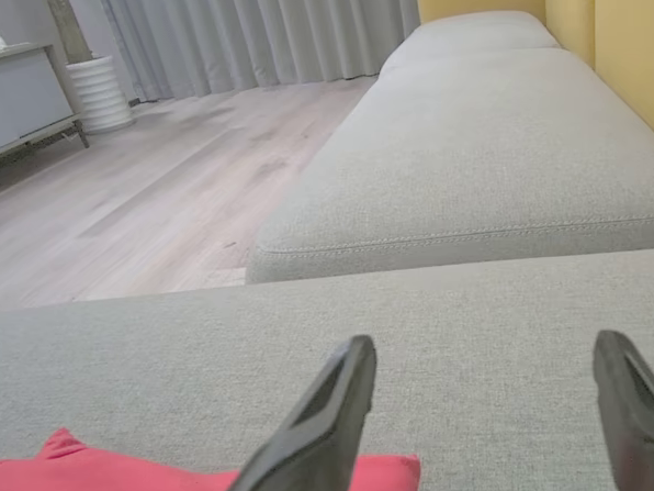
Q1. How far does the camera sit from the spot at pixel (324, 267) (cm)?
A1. The depth is 62.0 centimeters.

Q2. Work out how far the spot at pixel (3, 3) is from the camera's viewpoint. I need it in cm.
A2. About 317.5 centimeters from the camera.

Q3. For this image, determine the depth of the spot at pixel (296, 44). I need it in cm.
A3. Maybe 370.1 centimeters.

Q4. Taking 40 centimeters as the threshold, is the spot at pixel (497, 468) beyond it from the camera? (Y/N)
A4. N

